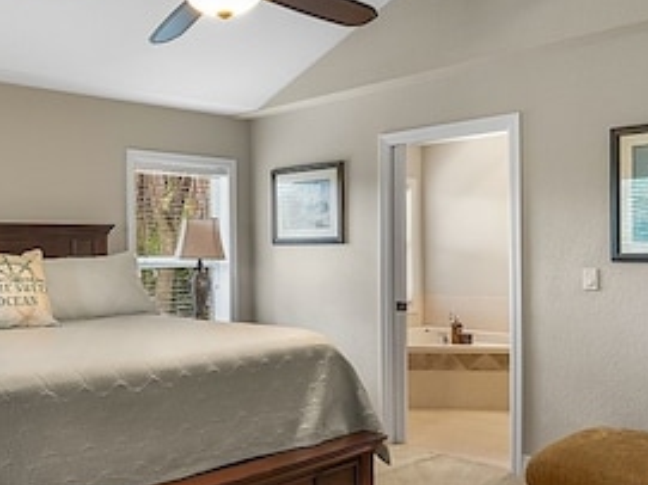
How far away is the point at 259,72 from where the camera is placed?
4.96 m

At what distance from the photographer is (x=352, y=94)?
16.7ft

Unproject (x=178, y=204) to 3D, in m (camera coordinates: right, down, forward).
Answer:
(-1.13, -0.29, 5.44)

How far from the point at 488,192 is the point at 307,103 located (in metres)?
2.50

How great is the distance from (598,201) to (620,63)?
718 mm

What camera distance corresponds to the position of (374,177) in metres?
5.09

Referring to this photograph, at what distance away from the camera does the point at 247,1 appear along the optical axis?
2.38 m

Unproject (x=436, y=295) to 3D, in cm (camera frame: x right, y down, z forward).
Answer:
(102, 51, 738)

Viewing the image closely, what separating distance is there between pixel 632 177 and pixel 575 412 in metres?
1.28

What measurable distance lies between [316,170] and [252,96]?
71cm

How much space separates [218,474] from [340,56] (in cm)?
323

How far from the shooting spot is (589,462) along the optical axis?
3.23m

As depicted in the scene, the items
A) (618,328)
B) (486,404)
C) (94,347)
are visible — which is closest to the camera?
(94,347)

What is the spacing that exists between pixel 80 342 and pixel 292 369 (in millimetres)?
846

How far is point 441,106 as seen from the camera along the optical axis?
4.79 metres

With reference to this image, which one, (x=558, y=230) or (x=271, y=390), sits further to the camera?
(x=558, y=230)

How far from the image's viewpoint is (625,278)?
4108mm

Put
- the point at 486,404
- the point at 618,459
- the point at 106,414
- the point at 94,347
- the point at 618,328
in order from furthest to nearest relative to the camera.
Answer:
the point at 486,404 → the point at 618,328 → the point at 618,459 → the point at 94,347 → the point at 106,414

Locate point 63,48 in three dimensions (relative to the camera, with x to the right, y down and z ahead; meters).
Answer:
(-1.49, -1.11, 3.95)

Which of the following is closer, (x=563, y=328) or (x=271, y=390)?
(x=271, y=390)

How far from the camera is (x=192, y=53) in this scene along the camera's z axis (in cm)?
444

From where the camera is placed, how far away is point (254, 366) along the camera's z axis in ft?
8.93

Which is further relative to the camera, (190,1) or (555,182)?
(555,182)
